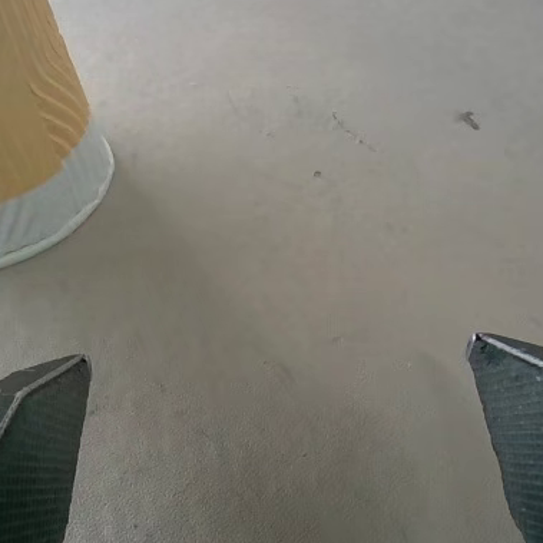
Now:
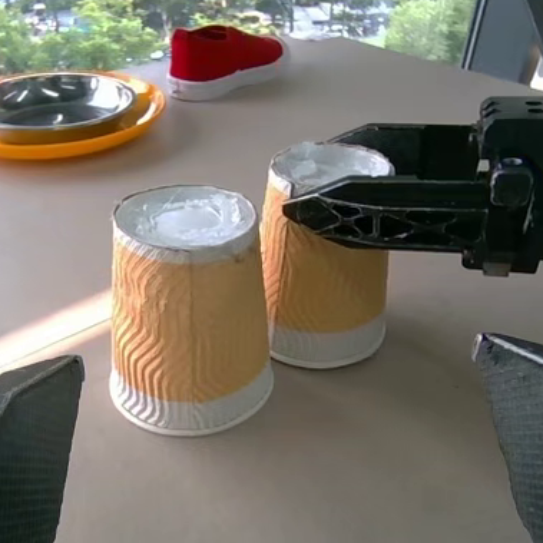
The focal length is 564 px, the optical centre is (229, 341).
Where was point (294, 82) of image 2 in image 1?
out of view
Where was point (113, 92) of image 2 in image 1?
out of view
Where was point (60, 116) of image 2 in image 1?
out of view
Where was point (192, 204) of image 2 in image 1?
out of view
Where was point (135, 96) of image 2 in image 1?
out of view
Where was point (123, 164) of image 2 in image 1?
out of view
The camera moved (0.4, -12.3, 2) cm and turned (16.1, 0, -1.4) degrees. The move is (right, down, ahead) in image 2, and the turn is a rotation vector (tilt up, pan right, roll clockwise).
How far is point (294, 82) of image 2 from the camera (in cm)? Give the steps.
Same point in image 1: out of view, so can't triangulate
Depth ≈ 61.6 cm
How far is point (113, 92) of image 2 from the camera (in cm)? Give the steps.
Same point in image 1: out of view, so can't triangulate
Depth ≈ 51.5 cm
